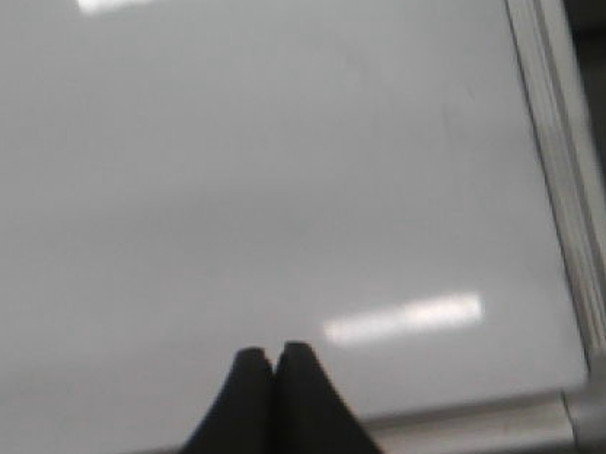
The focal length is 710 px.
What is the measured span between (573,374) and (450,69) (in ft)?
0.368

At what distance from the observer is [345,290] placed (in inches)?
9.67

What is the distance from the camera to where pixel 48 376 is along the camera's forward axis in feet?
0.794

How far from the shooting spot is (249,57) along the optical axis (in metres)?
0.254

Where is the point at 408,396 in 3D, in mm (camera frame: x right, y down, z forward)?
(35, 57, 242)

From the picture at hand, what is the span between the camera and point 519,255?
0.247m

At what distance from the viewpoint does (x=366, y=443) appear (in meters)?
0.084

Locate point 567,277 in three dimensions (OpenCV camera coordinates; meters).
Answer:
(0.089, 0.017, 0.246)

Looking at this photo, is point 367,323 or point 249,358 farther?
point 367,323

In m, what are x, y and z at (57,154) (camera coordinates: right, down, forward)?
(-0.087, -0.025, 0.249)

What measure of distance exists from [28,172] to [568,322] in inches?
7.58

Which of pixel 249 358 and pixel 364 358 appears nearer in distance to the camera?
pixel 249 358

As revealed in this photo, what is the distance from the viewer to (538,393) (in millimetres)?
242

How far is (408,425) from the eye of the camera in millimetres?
241

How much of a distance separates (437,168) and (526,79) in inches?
1.77

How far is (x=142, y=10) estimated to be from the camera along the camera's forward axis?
0.840 feet

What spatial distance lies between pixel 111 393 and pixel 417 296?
4.28 inches

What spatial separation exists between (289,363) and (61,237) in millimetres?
165

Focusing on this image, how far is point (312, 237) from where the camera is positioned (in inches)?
9.74

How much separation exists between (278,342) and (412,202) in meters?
0.067
